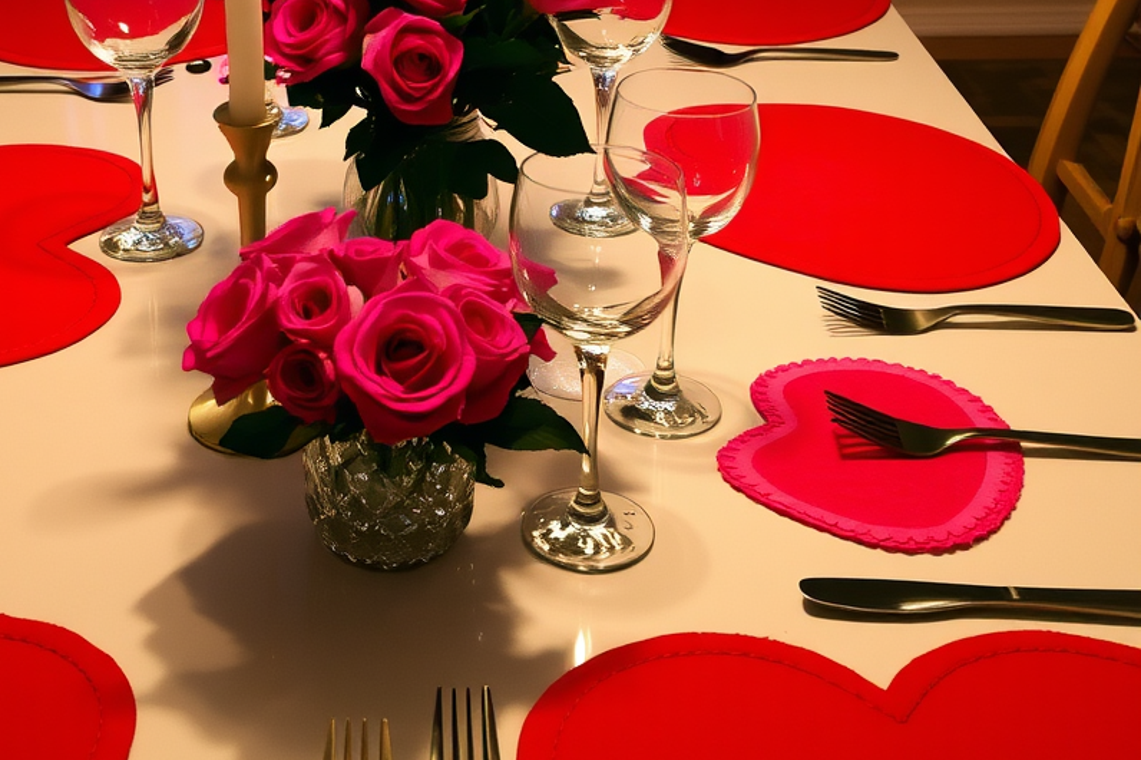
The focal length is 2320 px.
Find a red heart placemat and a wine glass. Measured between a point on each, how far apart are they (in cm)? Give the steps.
Red heart placemat: at (886, 205), depth: about 164.7 cm
Wine glass: at (592, 324), depth: about 120.3 cm
Difference across the image: about 24.2 cm
Depth difference = 164.7 - 120.3 = 44.4 cm
Distance = sqrt(difference across the image^2 + depth difference^2) = sqrt(24.2^2 + 44.4^2) = 50.6 cm
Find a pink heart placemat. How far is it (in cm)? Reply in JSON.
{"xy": [865, 473], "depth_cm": 131.7}
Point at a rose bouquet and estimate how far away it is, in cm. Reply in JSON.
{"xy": [426, 7], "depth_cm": 128.5}
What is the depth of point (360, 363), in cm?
107.8
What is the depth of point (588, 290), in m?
1.20
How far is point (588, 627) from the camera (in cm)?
118.5
